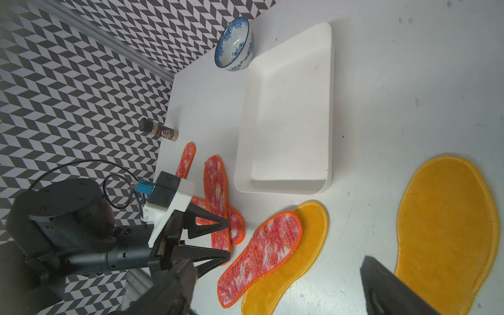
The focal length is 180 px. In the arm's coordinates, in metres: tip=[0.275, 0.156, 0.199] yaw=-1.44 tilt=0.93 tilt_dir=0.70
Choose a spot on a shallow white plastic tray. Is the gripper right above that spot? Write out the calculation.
Shallow white plastic tray: pixel (284, 153)
Going straight down, the gripper lands at: (344, 237)
Error right in the picture ≈ -0.088 m
Error up in the picture ≈ 0.129 m
Picture right, in the arm's axes = (cos(yaw), sin(yaw)) = (cos(-1.44), sin(-1.44)) = (0.130, -0.991)
Picture up, in the arm's axes = (-sin(yaw), cos(yaw)) = (0.991, 0.130)
Move = error right · picture right + error up · picture up = -0.088 · (0.130, -0.991) + 0.129 · (0.991, 0.130) = (0.116, 0.104) m
New position = tip + move = (0.275, 0.156) + (0.116, 0.104) = (0.391, 0.260) m
Length of the move = √(0.116² + 0.104²) = 0.156 m
Lined up (within 0.02 m)? 0.156 ≥ 0.02, so no
